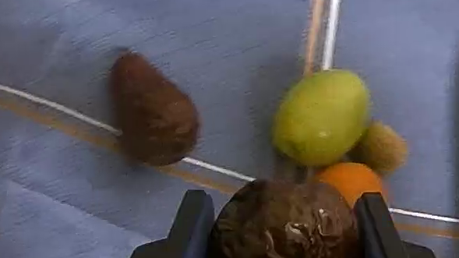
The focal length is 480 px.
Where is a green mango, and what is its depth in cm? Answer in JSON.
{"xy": [323, 114], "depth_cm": 20.5}
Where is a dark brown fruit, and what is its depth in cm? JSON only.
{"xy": [159, 121], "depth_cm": 19.3}
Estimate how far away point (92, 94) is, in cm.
21.3
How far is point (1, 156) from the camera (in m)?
0.189
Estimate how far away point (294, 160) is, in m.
0.212
